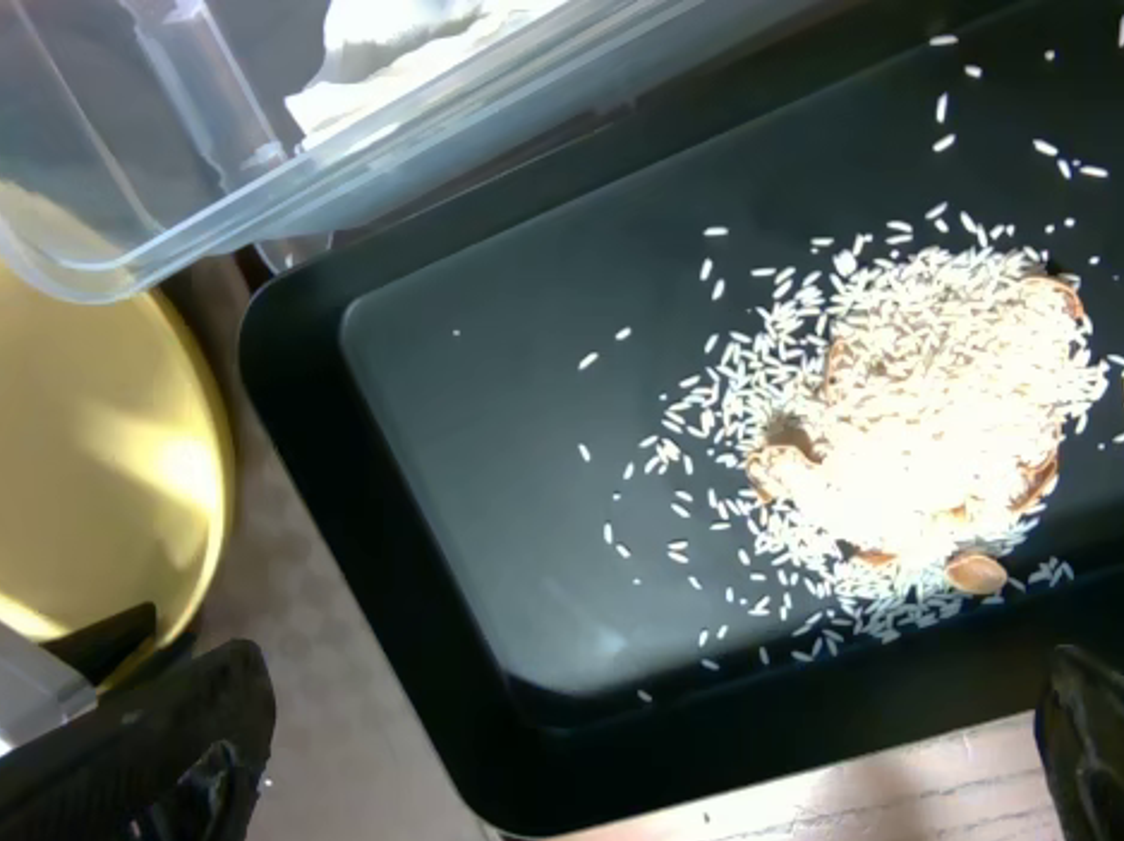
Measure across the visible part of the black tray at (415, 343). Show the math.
Physical size ≈ 19.8 cm
Opposite edges: (738, 64), (922, 737)
Apparent size = √((922 - 738)² + (737 - 64)²) = 698 px
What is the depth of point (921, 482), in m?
0.235
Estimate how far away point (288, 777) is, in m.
0.296
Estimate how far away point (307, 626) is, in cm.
27.9
